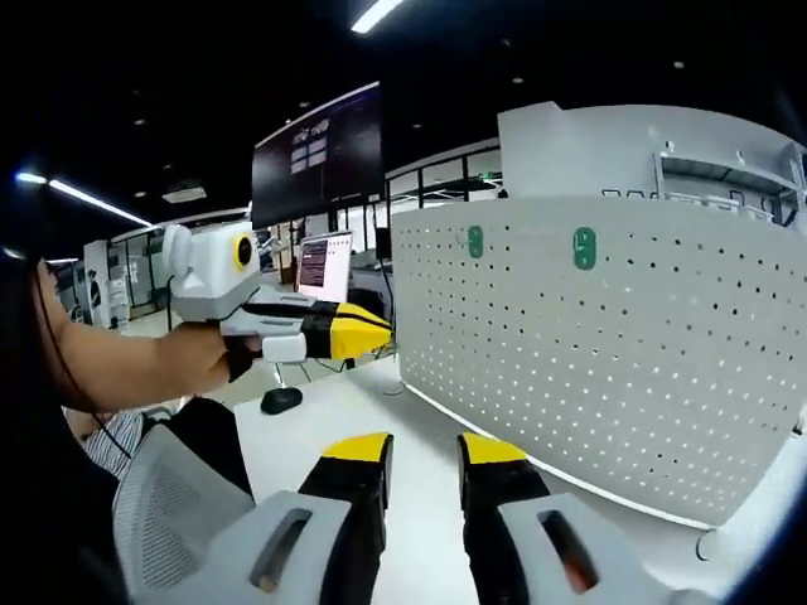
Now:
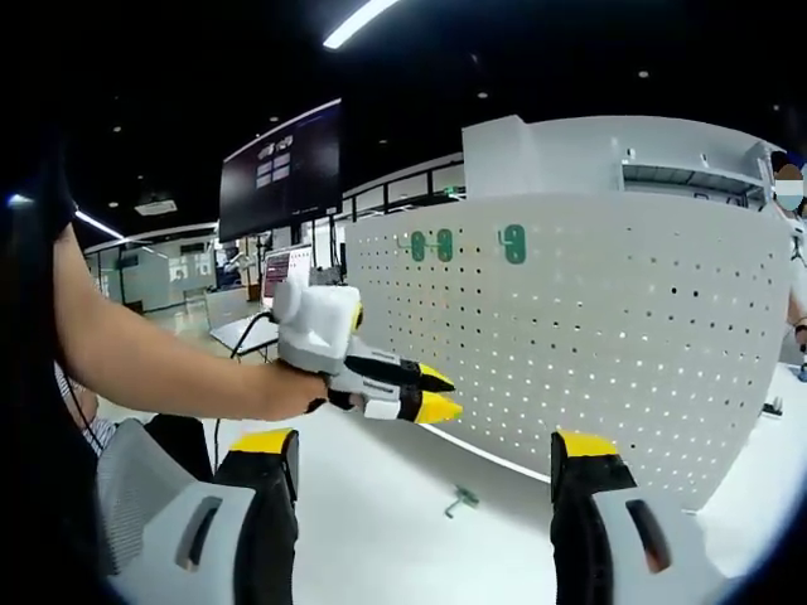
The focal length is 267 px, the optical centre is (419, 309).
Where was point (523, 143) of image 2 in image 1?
[560, 130]
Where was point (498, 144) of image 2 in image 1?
[534, 130]
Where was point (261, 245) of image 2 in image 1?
[294, 229]
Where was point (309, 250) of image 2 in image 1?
[349, 237]
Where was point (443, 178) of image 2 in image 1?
[478, 163]
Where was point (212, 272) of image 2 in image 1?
hidden
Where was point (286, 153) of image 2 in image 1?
[322, 138]
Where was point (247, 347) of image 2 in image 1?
hidden
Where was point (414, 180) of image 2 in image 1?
[448, 165]
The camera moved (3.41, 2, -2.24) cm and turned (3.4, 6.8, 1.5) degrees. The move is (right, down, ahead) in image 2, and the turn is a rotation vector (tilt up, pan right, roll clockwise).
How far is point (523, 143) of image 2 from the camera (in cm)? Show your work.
Match in image 1: (560, 130)
Lens distortion: too large to triangulate
Depth ≈ 230.5 cm
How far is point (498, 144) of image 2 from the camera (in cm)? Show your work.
Match in image 1: (534, 130)
Lens distortion: too large to triangulate
Depth ≈ 246.5 cm
